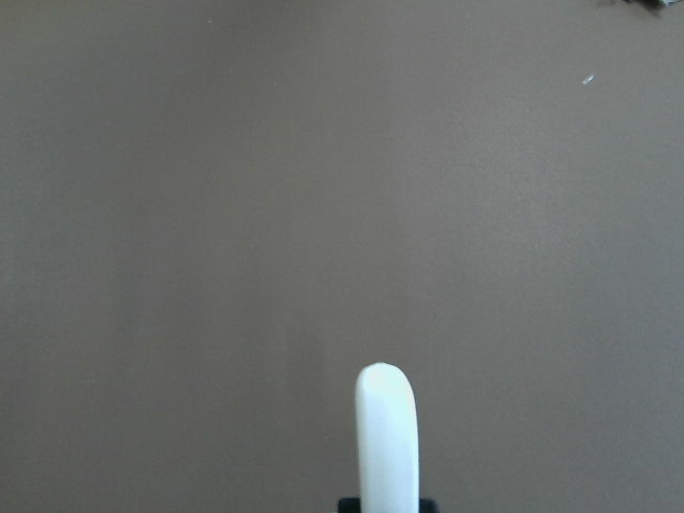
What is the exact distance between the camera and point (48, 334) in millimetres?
272

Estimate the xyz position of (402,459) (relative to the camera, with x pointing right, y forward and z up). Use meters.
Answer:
(0.015, 0.126, -0.051)

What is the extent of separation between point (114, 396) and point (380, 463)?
17.7cm

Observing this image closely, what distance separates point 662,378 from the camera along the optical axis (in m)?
0.224

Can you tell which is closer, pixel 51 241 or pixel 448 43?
pixel 51 241

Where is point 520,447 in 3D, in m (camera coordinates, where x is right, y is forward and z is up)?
(0.078, 0.218, -0.084)

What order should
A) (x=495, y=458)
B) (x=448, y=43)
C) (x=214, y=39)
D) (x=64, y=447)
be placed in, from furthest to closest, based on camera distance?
(x=214, y=39) → (x=448, y=43) → (x=64, y=447) → (x=495, y=458)

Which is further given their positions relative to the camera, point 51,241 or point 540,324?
point 51,241

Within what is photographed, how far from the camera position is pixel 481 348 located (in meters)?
0.240

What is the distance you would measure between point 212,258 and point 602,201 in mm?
217

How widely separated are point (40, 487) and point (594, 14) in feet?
1.404

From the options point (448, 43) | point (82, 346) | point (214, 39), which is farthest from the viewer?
point (214, 39)

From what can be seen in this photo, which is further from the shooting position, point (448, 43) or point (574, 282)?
point (448, 43)

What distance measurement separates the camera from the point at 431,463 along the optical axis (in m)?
0.219

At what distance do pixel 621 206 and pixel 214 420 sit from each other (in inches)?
9.35

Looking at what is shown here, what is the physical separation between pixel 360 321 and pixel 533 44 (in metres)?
0.223

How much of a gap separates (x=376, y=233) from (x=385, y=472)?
0.544 feet

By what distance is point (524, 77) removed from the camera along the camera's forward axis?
12.52 inches

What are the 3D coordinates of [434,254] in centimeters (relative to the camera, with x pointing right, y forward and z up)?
(5.0, 26.7, 0.1)

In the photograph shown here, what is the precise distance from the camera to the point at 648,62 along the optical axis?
1.023 ft

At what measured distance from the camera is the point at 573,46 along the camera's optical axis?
1.068 ft

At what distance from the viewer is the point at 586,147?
288 millimetres

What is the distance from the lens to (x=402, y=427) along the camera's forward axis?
0.127 meters
